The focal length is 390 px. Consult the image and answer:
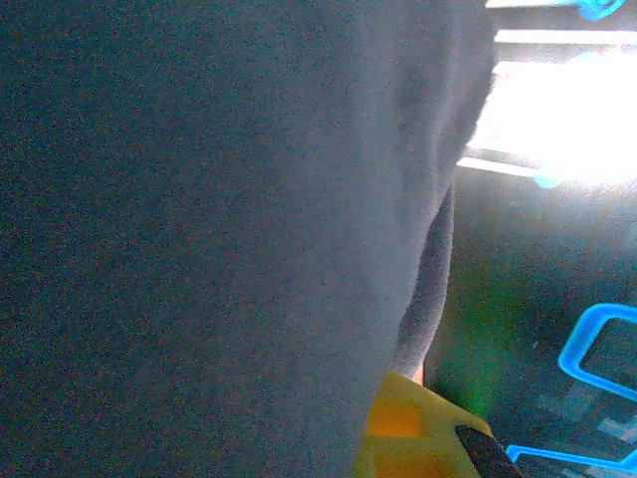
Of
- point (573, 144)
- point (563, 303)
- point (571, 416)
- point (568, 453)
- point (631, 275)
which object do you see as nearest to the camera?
point (573, 144)

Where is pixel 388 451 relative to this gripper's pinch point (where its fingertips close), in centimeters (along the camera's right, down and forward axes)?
(0.9, -0.3, -3.6)

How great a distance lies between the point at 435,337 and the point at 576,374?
0.500 ft

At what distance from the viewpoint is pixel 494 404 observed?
20.88 inches

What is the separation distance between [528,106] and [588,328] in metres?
0.224

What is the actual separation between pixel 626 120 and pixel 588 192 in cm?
5.5

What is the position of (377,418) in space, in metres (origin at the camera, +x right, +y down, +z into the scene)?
(0.011, 0.033, 0.071)

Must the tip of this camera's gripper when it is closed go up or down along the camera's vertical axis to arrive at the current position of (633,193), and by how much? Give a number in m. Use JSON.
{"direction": "up", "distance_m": 0.063}

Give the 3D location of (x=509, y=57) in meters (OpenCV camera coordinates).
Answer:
(0.116, -0.111, 0.234)

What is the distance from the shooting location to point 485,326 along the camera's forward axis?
425 mm

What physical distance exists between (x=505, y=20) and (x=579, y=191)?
0.420ft

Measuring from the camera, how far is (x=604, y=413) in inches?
16.51

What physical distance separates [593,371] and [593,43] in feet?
1.056

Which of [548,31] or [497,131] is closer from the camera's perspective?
[548,31]

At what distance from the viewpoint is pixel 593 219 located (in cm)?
27.6

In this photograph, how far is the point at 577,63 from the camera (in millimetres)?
218

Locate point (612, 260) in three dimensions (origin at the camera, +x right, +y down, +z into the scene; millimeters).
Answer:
(223, 17, 291)

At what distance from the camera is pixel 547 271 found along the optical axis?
32.9cm

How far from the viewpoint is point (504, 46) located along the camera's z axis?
0.231m

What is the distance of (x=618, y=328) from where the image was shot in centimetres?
33.0

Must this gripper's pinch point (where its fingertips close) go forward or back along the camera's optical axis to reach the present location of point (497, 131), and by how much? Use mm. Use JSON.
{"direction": "forward", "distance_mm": 177}

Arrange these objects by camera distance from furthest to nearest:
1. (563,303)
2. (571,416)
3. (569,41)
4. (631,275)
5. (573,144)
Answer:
1. (571,416)
2. (563,303)
3. (631,275)
4. (573,144)
5. (569,41)

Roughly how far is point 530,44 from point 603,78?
4.4 cm

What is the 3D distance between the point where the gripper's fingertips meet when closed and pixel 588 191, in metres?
0.261

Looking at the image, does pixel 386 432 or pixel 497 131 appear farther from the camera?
pixel 497 131

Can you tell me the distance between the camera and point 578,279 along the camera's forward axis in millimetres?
318

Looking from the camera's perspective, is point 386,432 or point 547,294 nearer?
point 386,432
